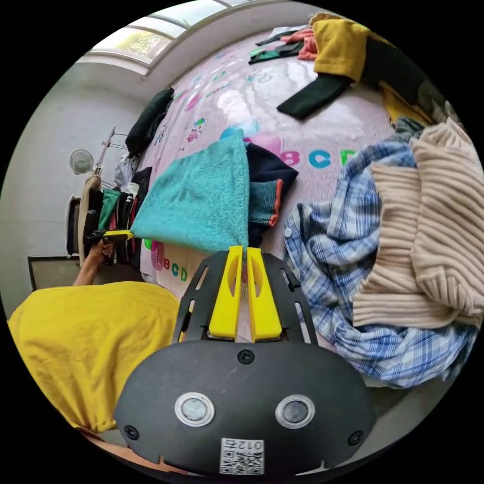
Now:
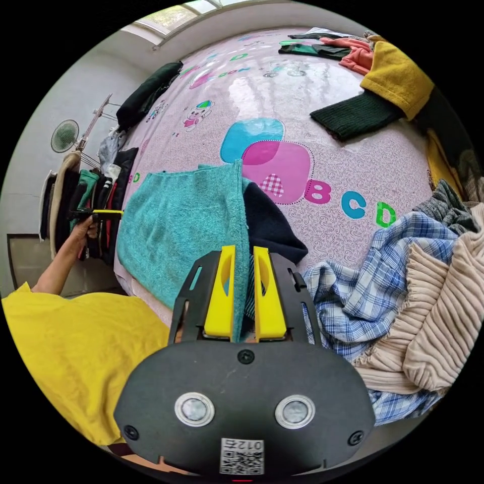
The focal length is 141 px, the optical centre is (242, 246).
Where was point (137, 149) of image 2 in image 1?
[151, 168]
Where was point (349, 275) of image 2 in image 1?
[326, 208]
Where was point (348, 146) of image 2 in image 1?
[308, 121]
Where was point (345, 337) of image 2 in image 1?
[336, 258]
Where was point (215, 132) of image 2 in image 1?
[211, 140]
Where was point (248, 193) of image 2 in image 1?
moved
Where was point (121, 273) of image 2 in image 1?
[147, 270]
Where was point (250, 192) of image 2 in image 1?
moved
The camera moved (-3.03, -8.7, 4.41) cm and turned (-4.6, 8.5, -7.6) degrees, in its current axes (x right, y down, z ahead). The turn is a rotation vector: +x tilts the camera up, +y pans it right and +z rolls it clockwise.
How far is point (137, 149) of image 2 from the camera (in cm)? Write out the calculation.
Match in image 1: (151, 168)
Lens distortion: too large to triangulate
Depth by eye ≈ 39.1 cm
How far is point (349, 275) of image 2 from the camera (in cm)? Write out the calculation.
Match in image 1: (326, 208)
Lens distortion: too large to triangulate
Depth by eye ≈ 13.8 cm
